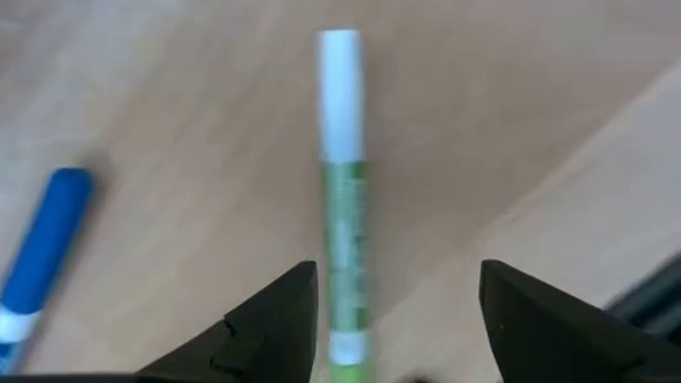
Operator: If the blue marker @ 32,270 were knocked straight sideways toward the closer of the photo's left and right edges, which edge would it head for, right or left? Answer in JSON.
Robot: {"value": "left"}
Operator: Counting everything to the gripper's right as seen by the camera, is the blue marker @ 32,270 one of the things counted? Answer in JSON.
Robot: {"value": "no"}
